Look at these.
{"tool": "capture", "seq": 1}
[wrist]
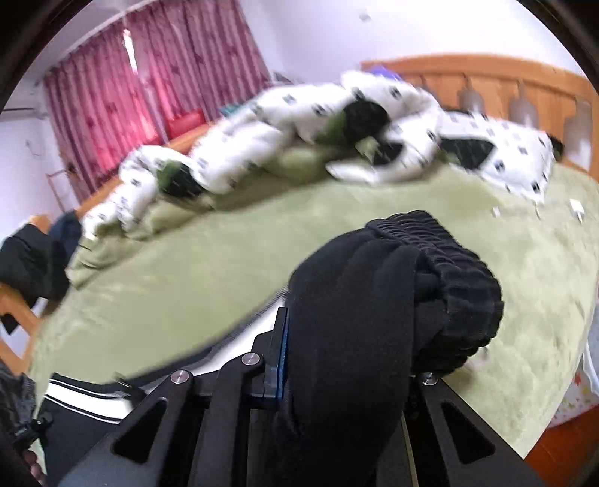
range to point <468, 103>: 61.8 centimetres.
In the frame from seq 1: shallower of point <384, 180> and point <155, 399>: Point <155, 399>.
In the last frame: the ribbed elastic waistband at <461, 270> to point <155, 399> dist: 15.6 centimetres.
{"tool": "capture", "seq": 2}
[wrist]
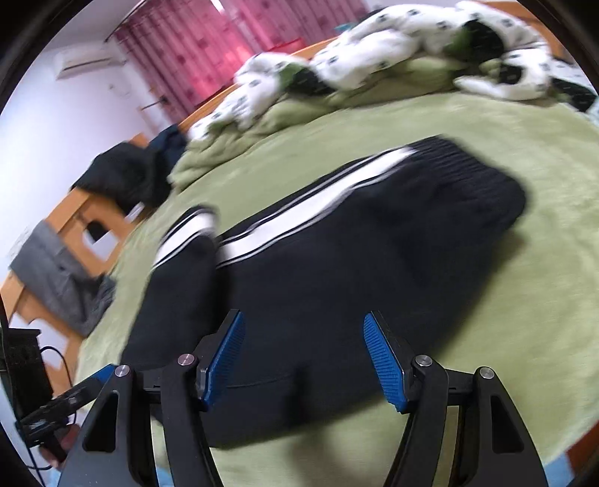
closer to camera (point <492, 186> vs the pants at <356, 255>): Point <492, 186>.
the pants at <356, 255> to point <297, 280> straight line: 5.9 centimetres.
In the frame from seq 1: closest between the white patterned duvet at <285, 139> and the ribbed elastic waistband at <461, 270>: The ribbed elastic waistband.
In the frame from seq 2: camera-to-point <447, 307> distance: 13.5 centimetres.
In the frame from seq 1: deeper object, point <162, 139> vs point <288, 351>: Point <162, 139>.
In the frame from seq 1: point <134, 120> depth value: 148.9 centimetres.
